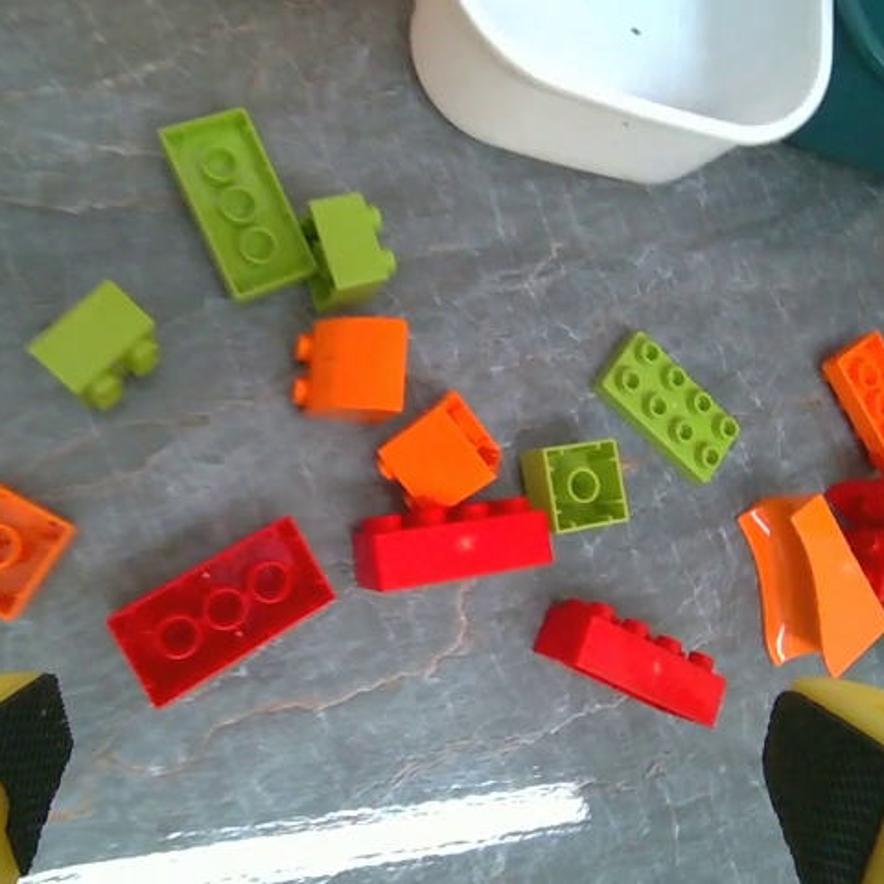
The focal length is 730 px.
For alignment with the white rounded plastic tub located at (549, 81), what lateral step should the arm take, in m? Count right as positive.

0.042

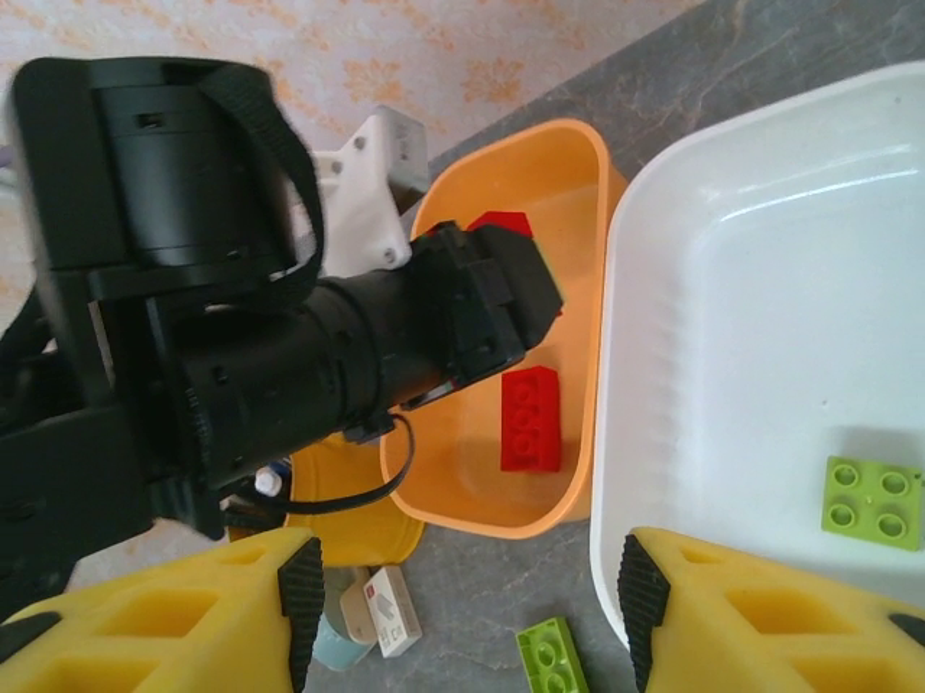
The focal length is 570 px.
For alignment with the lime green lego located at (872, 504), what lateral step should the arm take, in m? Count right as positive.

0.160

